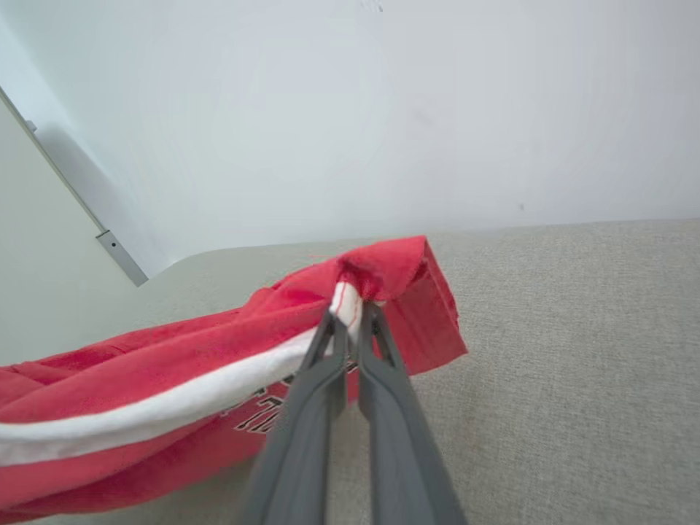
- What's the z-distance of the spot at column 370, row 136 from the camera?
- 0.615m.
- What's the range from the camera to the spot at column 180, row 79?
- Looks like 0.730m.
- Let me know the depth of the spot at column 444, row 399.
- Roughly 0.204m from the viewpoint.
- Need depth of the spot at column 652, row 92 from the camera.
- The spot at column 652, row 92 sits about 0.404m away.
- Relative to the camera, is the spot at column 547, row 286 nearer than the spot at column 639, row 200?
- Yes
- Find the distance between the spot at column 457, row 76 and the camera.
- About 0.496m from the camera.
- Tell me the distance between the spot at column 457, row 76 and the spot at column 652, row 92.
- Straight line: 0.235m.
